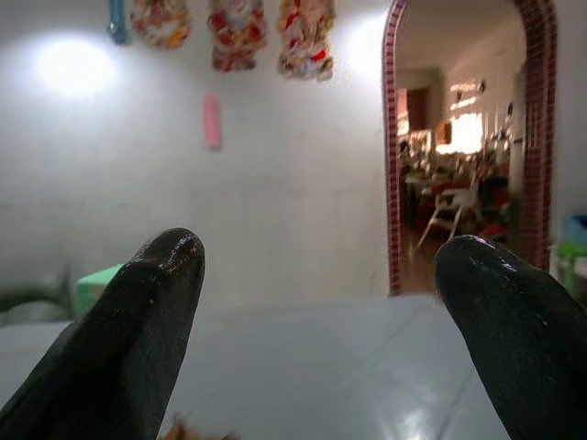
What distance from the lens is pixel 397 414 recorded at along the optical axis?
14.35 inches

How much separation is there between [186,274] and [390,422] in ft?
1.131

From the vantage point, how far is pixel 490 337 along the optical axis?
0.261 ft

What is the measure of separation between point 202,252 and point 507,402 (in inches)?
3.09

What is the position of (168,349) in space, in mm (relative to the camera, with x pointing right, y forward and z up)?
(-25, 74, -26)

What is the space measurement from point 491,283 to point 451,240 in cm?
2.3

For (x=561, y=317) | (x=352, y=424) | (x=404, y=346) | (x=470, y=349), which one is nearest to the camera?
(x=561, y=317)

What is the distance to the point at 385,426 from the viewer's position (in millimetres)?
349

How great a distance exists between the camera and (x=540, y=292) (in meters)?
0.070

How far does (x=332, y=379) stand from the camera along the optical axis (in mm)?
432

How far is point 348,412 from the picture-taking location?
37.2cm

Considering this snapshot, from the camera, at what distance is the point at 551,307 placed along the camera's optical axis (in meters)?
0.066

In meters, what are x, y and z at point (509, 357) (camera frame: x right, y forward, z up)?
(0.042, 0.073, -0.027)

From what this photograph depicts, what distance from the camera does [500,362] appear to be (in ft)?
0.250

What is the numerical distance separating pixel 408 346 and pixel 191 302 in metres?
0.466

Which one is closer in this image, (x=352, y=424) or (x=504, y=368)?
(x=504, y=368)

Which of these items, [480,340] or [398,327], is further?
[398,327]

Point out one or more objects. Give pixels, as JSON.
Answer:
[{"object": "arched doorway", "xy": [459, 137]}]
